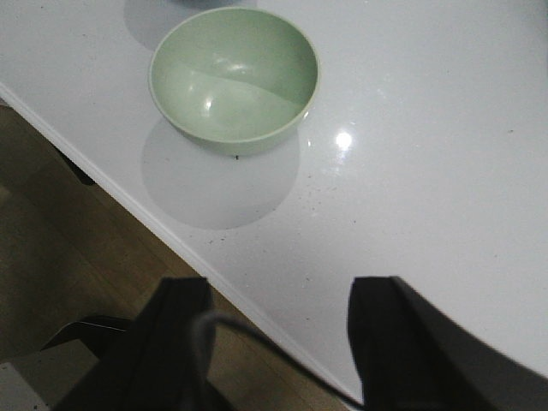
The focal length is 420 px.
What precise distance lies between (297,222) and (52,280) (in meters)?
0.884

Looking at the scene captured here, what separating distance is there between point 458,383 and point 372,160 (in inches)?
11.92

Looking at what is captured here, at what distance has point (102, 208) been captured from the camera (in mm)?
1087

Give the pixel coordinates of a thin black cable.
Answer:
[257, 330]

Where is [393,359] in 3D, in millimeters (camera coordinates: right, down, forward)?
(23, 31, 80)

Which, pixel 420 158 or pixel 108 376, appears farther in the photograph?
pixel 420 158

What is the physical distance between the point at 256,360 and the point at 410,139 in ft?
2.569

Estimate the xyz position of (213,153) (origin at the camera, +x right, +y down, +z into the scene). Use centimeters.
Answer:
(-5.0, -3.6, 36.3)

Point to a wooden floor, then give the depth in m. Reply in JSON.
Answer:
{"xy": [61, 248], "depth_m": 1.044}

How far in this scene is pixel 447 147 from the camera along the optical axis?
368 mm

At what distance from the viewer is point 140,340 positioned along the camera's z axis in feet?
0.276

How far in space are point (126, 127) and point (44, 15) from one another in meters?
0.165

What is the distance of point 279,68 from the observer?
0.369 meters

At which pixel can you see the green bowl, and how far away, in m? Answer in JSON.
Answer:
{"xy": [234, 79], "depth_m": 0.378}

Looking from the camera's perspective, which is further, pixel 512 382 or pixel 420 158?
pixel 420 158

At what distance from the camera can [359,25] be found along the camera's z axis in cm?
42.6

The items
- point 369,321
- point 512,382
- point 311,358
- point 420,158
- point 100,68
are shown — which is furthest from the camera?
point 100,68

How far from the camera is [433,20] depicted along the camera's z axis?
0.430 m

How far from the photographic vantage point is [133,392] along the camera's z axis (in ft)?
0.236

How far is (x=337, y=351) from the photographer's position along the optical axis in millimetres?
299
